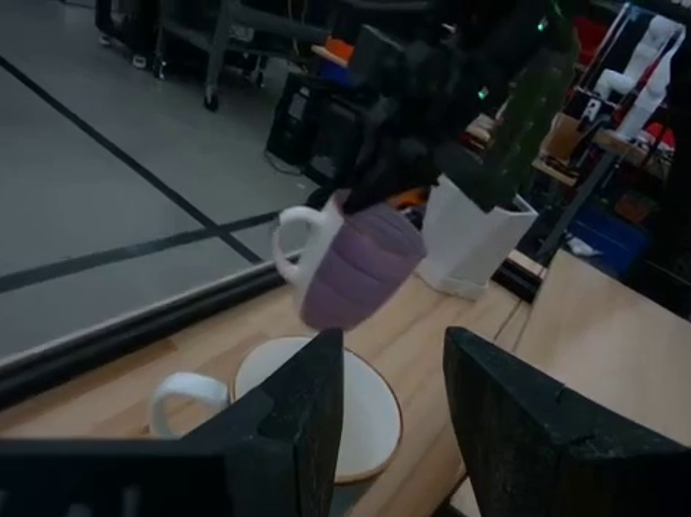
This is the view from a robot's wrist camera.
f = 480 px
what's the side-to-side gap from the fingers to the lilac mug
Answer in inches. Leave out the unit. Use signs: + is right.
-0.2
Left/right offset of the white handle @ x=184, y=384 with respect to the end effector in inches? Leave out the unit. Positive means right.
-3.9
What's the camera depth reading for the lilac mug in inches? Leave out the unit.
13.1
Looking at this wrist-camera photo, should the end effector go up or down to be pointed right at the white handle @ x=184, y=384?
down
